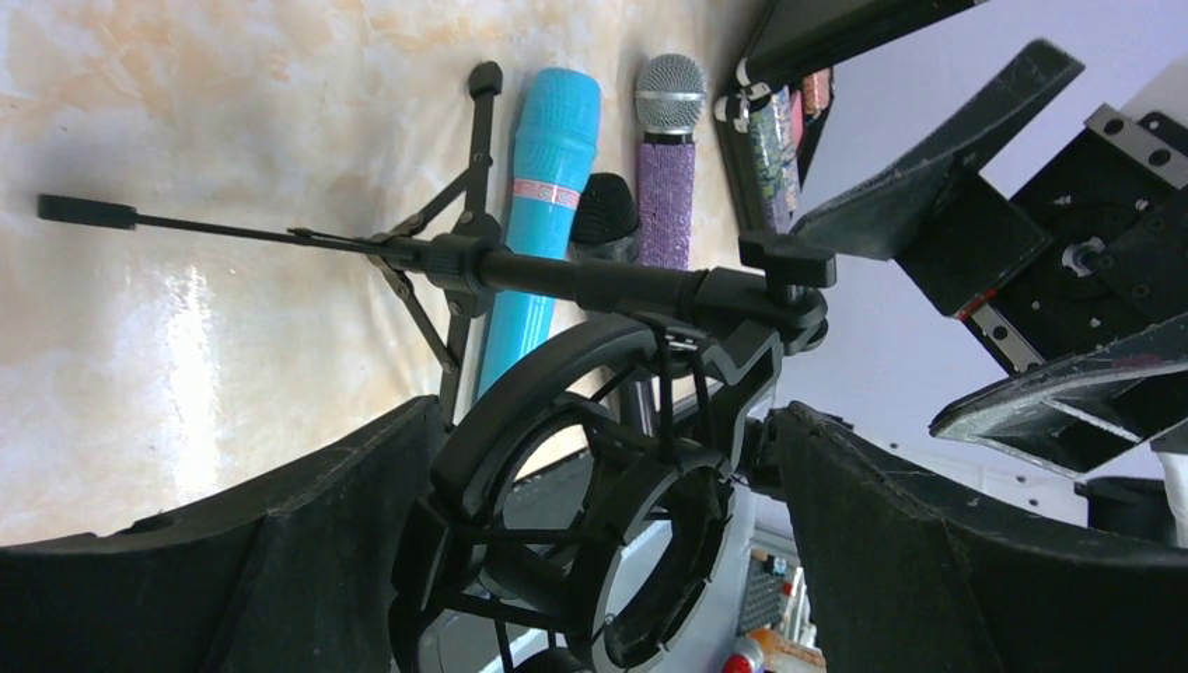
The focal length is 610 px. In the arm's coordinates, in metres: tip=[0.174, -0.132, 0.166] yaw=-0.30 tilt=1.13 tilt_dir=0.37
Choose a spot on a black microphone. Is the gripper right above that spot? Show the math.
Black microphone: pixel (604, 234)
Going straight down, the gripper lands at: (242, 326)
Gap right in the image ≈ 0.199 m
Gap up in the image ≈ 0.019 m
Image right, in the arm's axes = (cos(yaw), sin(yaw)) = (cos(-0.30), sin(-0.30)) = (0.955, -0.296)
Image up, in the arm's axes = (-sin(yaw), cos(yaw)) = (0.296, 0.955)
Move = gap right · image right + gap up · image up = 0.199 · (0.955, -0.296) + 0.019 · (0.296, 0.955) = (0.196, -0.041) m
New position = tip + move = (0.174, -0.132) + (0.196, -0.041) = (0.370, -0.173) m
Distance to move = √(0.196² + (-0.041)²) = 0.200 m
Lined up (within 0.02 m)? 0.200 ≥ 0.02, so no
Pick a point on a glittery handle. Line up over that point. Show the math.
Glittery handle: pixel (666, 160)
Going straight down, the gripper lands at: (242, 326)
Gap right in the image ≈ 0.292 m
Gap up in the image ≈ 0.063 m
Image right, in the arm's axes = (cos(yaw), sin(yaw)) = (cos(-0.30), sin(-0.30)) = (0.955, -0.296)
Image up, in the arm's axes = (-sin(yaw), cos(yaw)) = (0.296, 0.955)
Move = gap right · image right + gap up · image up = 0.292 · (0.955, -0.296) + 0.063 · (0.296, 0.955) = (0.298, -0.026) m
New position = tip + move = (0.174, -0.132) + (0.298, -0.026) = (0.472, -0.158) m
Distance to move = √(0.298² + (-0.026)²) = 0.299 m
Lined up before moving (within 0.02 m)? 0.299 ≥ 0.02, so no
